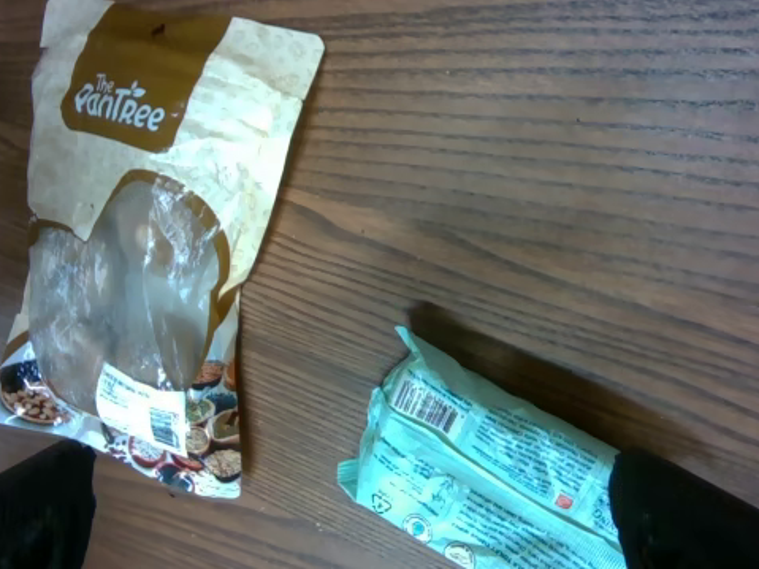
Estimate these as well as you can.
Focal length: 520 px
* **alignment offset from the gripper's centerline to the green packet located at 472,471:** 4.1 centimeters right / 7.6 centimeters down.
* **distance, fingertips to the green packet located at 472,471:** 11.5 centimeters.
